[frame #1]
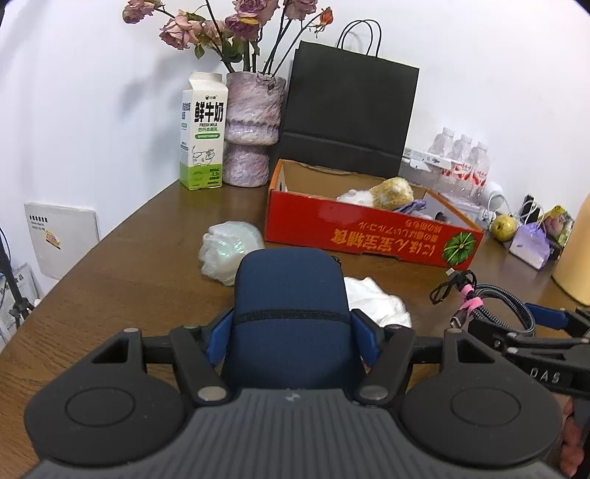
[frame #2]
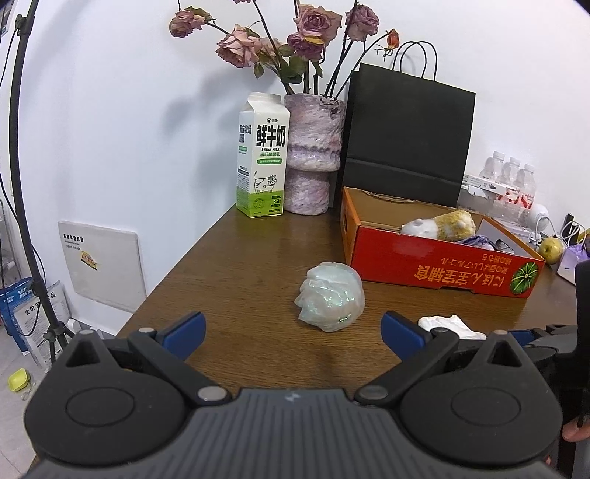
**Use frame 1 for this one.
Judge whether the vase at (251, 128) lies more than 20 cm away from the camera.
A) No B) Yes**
B

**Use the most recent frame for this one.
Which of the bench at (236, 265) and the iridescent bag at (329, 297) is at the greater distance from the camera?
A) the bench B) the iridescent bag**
A

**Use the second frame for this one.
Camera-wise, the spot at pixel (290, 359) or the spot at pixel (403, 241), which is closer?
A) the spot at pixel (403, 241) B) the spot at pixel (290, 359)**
B

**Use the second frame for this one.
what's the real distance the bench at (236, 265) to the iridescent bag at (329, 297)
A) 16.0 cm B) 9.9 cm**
A

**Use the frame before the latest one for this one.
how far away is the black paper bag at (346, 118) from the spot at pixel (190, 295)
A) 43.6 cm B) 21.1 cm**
A

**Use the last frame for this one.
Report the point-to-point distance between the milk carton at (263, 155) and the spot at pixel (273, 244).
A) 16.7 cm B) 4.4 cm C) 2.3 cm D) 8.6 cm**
A

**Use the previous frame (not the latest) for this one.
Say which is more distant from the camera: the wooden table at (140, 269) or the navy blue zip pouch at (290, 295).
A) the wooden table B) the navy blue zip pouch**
A

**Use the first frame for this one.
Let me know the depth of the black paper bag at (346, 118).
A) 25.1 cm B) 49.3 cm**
B

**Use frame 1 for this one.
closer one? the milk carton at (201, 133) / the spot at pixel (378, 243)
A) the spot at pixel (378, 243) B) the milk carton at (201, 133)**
A

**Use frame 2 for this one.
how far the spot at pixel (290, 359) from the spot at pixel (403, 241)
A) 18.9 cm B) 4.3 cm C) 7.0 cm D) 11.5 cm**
A

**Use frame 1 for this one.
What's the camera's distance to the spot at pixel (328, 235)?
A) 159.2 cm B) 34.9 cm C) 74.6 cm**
B

